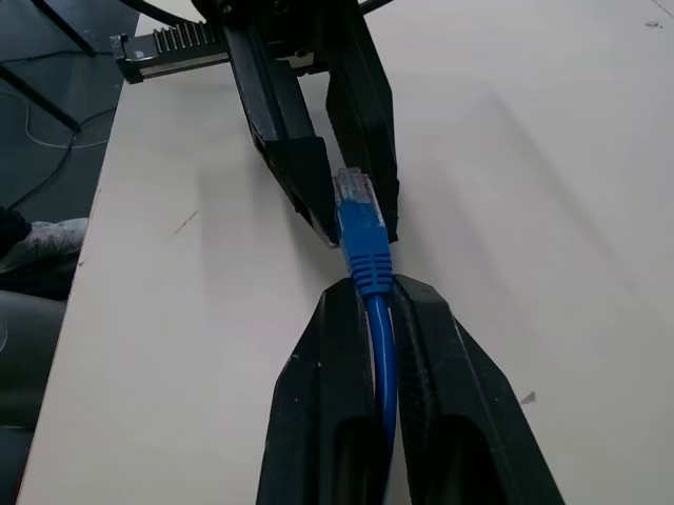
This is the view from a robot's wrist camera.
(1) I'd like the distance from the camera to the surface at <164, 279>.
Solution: 16.7 centimeters
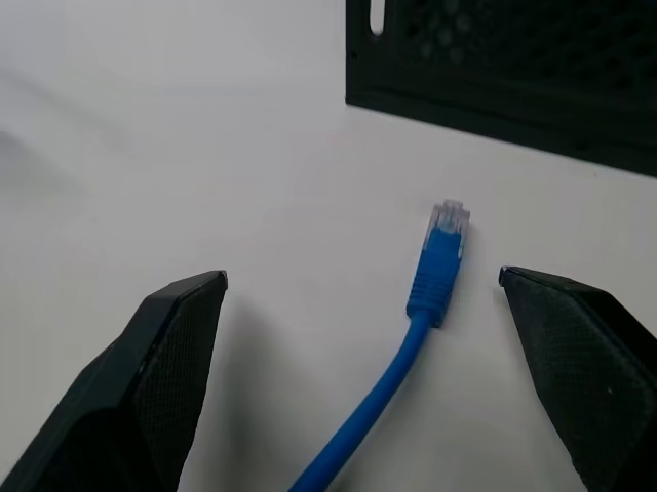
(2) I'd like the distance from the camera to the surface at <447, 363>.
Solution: 10.3 centimeters
